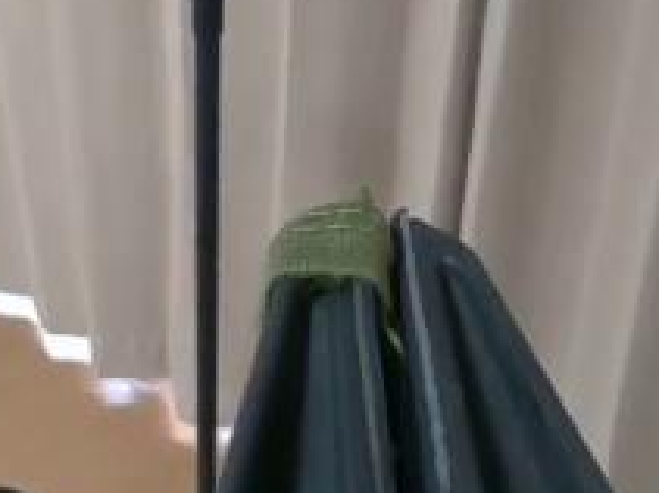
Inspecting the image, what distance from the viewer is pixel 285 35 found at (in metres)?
1.08

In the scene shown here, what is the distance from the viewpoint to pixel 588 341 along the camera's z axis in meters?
1.03

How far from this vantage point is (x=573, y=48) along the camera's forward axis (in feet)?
3.06

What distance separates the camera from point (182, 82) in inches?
48.38

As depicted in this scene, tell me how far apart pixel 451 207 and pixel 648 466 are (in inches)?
13.32

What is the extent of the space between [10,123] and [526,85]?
0.83 meters

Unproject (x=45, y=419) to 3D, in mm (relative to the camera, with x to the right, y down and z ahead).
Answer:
(-449, 272, 1576)

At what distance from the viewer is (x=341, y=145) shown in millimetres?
1154

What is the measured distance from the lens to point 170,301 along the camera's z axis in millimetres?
1494

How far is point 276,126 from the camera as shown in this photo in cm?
115.9

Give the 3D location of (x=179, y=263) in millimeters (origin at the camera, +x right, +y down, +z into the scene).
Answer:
(-213, 25, 1429)

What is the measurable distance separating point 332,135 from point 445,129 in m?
0.20

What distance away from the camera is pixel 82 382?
1654 mm

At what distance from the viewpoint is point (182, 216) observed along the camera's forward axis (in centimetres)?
136.9

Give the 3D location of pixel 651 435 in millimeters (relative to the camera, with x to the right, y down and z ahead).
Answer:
(323, 191, 1031)
